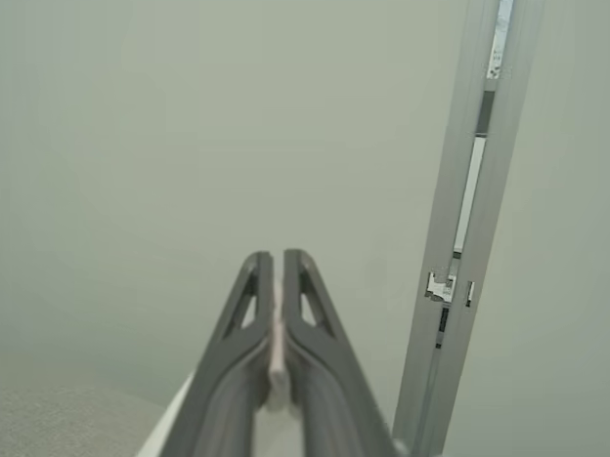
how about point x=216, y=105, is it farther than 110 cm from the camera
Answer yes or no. No.
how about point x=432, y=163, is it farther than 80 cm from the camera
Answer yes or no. No.
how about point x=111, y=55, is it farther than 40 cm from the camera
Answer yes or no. Yes.
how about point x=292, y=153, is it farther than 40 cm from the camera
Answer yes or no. Yes.
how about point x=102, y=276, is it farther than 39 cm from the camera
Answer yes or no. Yes.
